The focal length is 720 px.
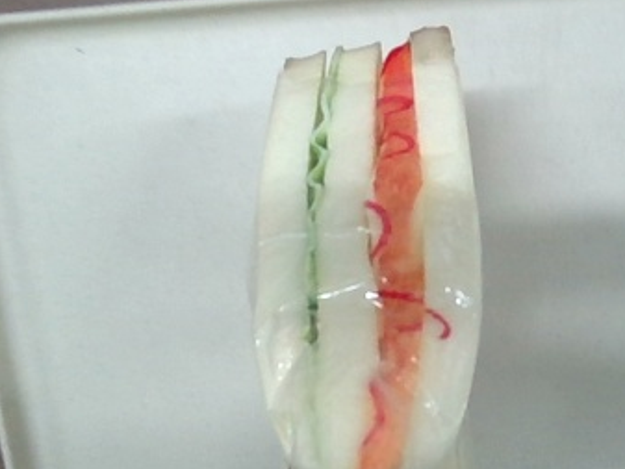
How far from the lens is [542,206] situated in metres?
0.266

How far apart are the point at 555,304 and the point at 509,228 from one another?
0.036m

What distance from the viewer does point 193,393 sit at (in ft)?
0.996

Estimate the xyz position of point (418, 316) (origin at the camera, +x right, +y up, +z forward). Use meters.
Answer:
(0.021, -0.016, 0.141)

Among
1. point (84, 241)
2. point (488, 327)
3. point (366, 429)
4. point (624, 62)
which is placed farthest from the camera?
point (84, 241)

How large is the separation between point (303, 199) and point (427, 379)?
49 millimetres

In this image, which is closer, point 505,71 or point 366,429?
point 366,429

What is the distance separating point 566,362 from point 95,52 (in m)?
0.217

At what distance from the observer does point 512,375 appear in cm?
27.9

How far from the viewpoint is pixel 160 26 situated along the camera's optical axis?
0.279m

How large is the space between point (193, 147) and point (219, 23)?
47 millimetres

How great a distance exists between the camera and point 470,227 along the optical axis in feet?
0.481

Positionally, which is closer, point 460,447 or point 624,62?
point 624,62

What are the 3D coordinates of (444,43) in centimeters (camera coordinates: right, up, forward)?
(3.4, 4.9, 18.1)

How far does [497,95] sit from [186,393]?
17.3cm

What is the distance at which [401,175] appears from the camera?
158mm

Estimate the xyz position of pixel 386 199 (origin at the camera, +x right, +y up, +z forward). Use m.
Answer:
(0.016, 0.008, 0.155)

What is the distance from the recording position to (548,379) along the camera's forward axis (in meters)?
0.277

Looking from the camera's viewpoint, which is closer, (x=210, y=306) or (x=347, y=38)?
(x=347, y=38)

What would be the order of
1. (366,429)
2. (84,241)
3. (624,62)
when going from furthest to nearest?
(84,241), (624,62), (366,429)

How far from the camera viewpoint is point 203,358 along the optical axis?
300 millimetres

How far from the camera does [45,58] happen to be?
0.287 metres

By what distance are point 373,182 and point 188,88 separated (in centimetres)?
14.3
